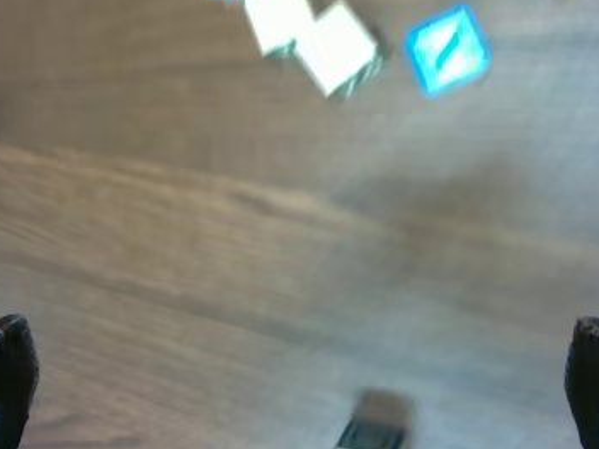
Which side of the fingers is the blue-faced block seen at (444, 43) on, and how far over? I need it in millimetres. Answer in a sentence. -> I'd say 64 mm to the right.
